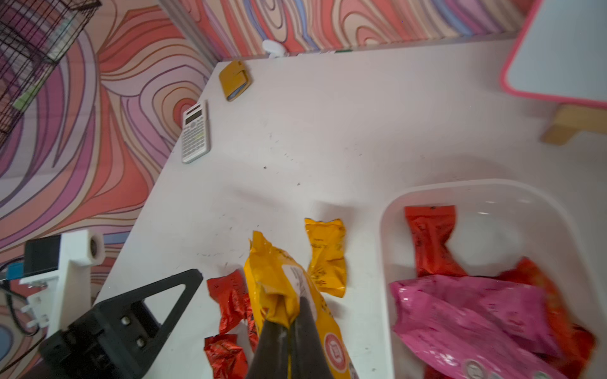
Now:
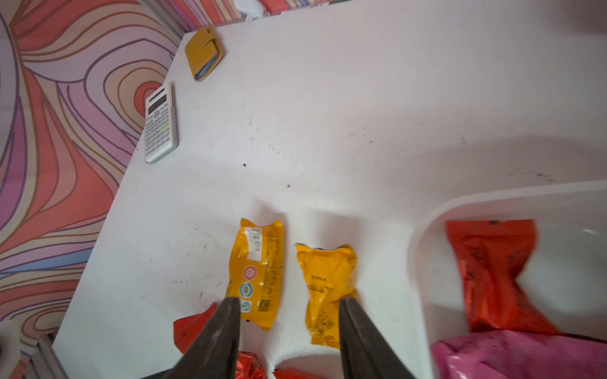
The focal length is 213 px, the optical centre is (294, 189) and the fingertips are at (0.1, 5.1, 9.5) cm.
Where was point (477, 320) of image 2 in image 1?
[421, 270]
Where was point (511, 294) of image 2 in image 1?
[440, 252]
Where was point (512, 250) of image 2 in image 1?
[441, 224]
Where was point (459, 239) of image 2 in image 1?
[412, 218]
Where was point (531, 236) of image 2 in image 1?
[453, 215]
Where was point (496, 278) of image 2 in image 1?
[431, 242]
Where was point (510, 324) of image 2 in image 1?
[439, 271]
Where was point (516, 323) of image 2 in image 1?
[442, 270]
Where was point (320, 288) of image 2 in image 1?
[319, 245]
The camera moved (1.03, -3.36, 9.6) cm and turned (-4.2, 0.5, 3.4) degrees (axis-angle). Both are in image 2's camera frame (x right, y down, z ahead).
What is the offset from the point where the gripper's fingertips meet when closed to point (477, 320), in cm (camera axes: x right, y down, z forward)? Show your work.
Match in image 1: (421, 270)
Lens distortion: small
Without the rotation = (421, 270) rotated by (4.2, -0.5, -3.4) degrees = (420, 245)
Disparity in y = 245 - 320 = -75 px
Pixels from centre = 245 - 189 = 56 px
Depth = (focal length · move down - pixels from centre · move ahead) / disparity = (213 · (-3.36) - 56 · 9.6) / (-75) = (-715.68 - 537.6) / (-75) = -1253.28 / (-75) = 16.7 cm
Right of the camera ≈ 14.4 cm
Down from the camera ≈ 9.7 cm
From the fingertips = (right, down, depth) - fingertips = (14.4, 9.7, 16.7) - (0.1, 5.1, 9.5) = (14.3, 4.6, 7.2) cm
If I closed now, would that point be between the fingertips? no
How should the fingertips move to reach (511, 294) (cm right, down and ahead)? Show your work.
Match in image 1: (440, 252)
Lens distortion: small
Without the rotation = (440, 252) rotated by (4.2, -0.5, -3.4) degrees = (438, 227)
Disparity in x = 438 - 511 = -73 px
Pixels from centre = 438 - 294 = 144 px
Depth = (focal length · move right - pixels from centre · move ahead) / disparity = (213 · 1.03 - 144 · 9.6) / (-73) = (219.39 - 1382.4) / (-73) = -1163.01 / (-73) = 15.9 cm
Right of the camera ≈ 16.3 cm
Down from the camera ≈ 7.4 cm
From the fingertips = (right, down, depth) - fingertips = (16.3, 7.4, 15.9) - (0.1, 5.1, 9.5) = (16.2, 2.3, 6.4) cm
If I closed now, would that point be between the fingertips? no
